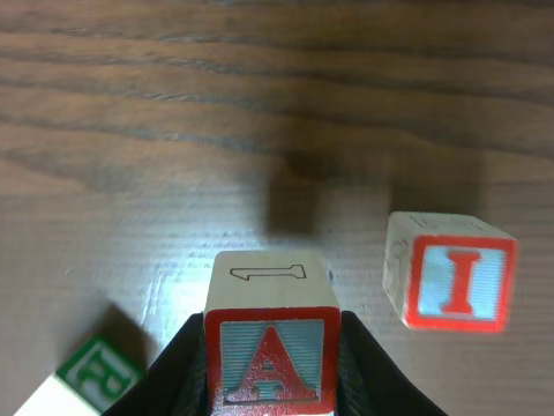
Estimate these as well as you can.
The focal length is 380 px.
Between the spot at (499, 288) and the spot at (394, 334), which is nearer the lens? Of the spot at (394, 334) and the spot at (499, 288), the one in front from the camera's view is the spot at (499, 288).
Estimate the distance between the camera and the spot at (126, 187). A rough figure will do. The spot at (126, 187) is at a depth of 143 mm.
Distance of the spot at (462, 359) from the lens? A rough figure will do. From the lens, the spot at (462, 359) is about 148 mm away.
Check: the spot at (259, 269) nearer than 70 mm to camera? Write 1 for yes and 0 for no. 0
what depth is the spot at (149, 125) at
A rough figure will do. Looking through the camera, the spot at (149, 125) is about 138 mm away.
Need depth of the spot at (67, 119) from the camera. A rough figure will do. From where the picture was taken, the spot at (67, 119) is about 140 mm away.
